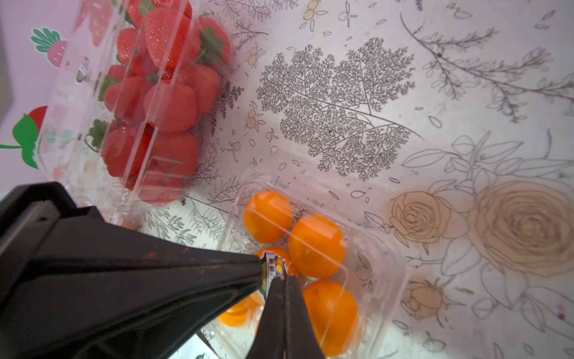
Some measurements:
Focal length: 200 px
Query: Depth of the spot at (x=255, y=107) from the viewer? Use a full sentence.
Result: Along the camera's viewing axis, the spot at (x=255, y=107) is 18.3 cm out.
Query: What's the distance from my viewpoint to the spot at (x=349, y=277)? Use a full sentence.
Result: The spot at (x=349, y=277) lies at roughly 12.4 cm from the camera.
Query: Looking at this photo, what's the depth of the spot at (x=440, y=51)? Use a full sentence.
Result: The photo places the spot at (x=440, y=51) at a depth of 11.9 cm.
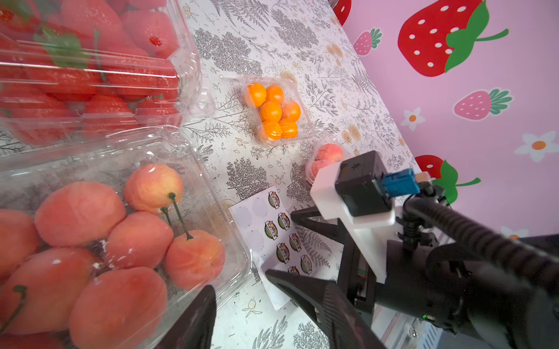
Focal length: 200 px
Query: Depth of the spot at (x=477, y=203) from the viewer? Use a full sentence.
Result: Along the camera's viewing axis, the spot at (x=477, y=203) is 51.6 cm out.
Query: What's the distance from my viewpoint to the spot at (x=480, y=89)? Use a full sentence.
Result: The spot at (x=480, y=89) lies at roughly 47.1 cm from the camera.
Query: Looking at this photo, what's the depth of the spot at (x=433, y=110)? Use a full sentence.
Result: The photo places the spot at (x=433, y=110) at a depth of 54.4 cm.
